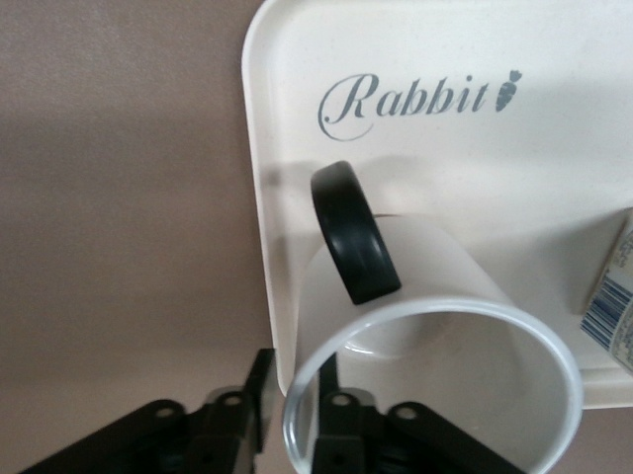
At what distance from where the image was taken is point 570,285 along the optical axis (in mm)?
201

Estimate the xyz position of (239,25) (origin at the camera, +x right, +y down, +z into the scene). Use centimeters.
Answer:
(-3.2, -8.8, 15.5)

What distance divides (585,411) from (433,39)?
23.8cm

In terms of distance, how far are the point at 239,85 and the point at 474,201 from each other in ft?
0.392

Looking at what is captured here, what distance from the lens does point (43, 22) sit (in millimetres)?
153

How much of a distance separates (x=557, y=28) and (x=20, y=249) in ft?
0.867

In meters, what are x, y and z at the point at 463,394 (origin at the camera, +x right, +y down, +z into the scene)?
(0.065, 0.069, 0.171)

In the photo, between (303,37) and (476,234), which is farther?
(476,234)

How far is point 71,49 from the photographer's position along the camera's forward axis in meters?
0.156

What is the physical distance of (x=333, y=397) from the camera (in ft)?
0.395

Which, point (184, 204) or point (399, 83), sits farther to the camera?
point (184, 204)

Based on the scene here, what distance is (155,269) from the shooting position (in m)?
0.195

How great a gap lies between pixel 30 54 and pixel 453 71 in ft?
0.576

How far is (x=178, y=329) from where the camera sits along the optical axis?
8.25 inches

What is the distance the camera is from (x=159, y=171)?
176 millimetres

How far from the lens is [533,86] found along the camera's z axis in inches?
6.40

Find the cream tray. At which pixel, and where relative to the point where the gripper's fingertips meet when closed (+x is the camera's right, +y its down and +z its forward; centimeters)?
[593,59], offset (12.5, -13.8, -0.6)

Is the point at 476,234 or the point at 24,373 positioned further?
the point at 24,373
